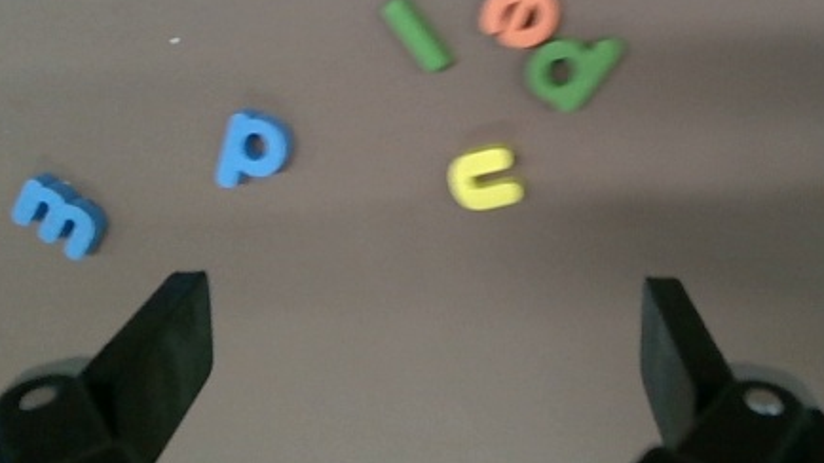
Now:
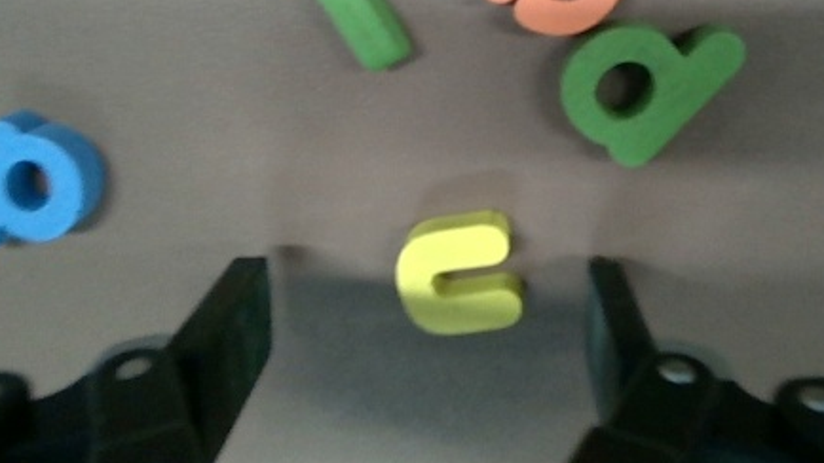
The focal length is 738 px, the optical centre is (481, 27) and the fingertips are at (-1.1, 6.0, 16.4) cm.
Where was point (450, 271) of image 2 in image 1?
[479, 175]
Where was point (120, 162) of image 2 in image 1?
[300, 132]
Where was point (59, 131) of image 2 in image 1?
[268, 117]
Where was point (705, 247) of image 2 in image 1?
[614, 153]
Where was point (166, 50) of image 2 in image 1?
[322, 70]
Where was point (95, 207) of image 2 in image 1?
[289, 157]
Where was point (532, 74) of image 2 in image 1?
[514, 68]
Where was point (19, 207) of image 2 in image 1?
[250, 159]
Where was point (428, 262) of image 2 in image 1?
[465, 171]
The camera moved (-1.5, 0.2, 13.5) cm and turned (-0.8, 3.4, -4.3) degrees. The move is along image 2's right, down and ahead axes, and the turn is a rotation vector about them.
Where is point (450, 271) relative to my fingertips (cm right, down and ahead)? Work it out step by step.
Match in image 1: (479, 175)
Lens distortion: small
Without the rotation = (479, 175) rotated by (0.8, -3.4, 4.3) degrees = (425, 162)
Disparity in y = 162 - 271 = -109 px
Pixels from centre = 162 - 27 = 135 px
Depth = (focal length * move down - pixels from centre * move ahead) / disparity = (738 * 0.2 - 135 * 13.5) / (-109) = (147.6 - 1822.5) / (-109) = -1674.9 / (-109) = 15.4 cm
Right of the camera = (x - centre x) * depth / focal length = (450 - 481) * 15.4 / 738 = -0.6 cm
Down from the camera = (y - centre y) * depth / focal length = (271 - 27) * 15.4 / 738 = 5.1 cm
From the fingertips = (right, down, depth) - fingertips = (-0.6, 5.1, 15.4) - (-1.1, 6.0, 16.4) = (0.5, -0.9, -1.0) cm
Between the fingers? yes
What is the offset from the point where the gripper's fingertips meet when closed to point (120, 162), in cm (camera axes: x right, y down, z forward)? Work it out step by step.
Match in image 1: (300, 132)
Lens distortion: small
Without the rotation = (300, 132) rotated by (0.8, -3.4, 4.3) degrees = (246, 107)
Disparity in x = 246 - 120 = 126 px
Pixels from centre = 246 - 481 = -235 px
Depth = (focal length * move right - pixels from centre * move ahead) / disparity = (738 * (-1.5) - (-235) * 13.5) / 126 = (-1107 - (-3172.5)) / 126 = 2065.5 / 126 = 16.4 cm
Right of the camera = (x - centre x) * depth / focal length = (120 - 481) * 16.4 / 738 = -8.0 cm
Down from the camera = (y - centre y) * depth / focal length = (162 - 27) * 16.4 / 738 = 3.0 cm
From the fingertips = (right, down, depth) - fingertips = (-8.0, 3.0, 16.4) - (-1.1, 6.0, 16.4) = (-6.9, -3.0, 0.0) cm
Between the fingers? no
